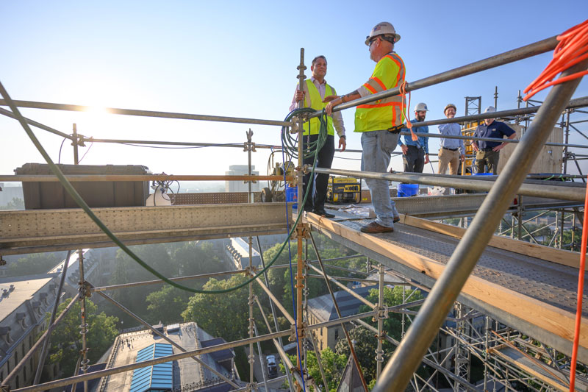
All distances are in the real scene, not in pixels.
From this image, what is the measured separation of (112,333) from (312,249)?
27.7 meters

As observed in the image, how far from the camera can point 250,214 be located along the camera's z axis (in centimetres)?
386

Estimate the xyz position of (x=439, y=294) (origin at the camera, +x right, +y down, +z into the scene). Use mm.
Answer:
(401, 272, 786)

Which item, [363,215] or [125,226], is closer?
[125,226]

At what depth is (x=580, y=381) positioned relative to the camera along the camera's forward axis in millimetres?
4312

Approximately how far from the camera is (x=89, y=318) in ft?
77.8

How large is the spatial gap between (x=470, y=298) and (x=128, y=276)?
5108cm

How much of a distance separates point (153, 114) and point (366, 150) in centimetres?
236

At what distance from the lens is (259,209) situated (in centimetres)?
391

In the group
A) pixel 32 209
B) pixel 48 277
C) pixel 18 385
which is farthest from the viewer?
pixel 48 277

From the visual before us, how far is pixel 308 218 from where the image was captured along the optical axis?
376cm

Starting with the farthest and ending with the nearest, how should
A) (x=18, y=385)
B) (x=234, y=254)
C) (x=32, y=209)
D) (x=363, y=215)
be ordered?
(x=234, y=254)
(x=18, y=385)
(x=363, y=215)
(x=32, y=209)

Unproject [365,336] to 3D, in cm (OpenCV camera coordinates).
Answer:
(536, 1051, 2130)

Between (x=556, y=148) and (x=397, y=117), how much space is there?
10291 mm

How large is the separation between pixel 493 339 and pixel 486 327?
1.66 ft

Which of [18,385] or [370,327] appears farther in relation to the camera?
[18,385]

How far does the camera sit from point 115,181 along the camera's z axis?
11.3 feet

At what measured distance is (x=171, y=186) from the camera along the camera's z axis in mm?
5148

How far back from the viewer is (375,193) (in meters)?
2.97

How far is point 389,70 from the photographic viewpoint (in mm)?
2680

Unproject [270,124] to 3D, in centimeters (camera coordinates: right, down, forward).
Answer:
(-29, -87, 347)

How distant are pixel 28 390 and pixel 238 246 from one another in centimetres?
4744
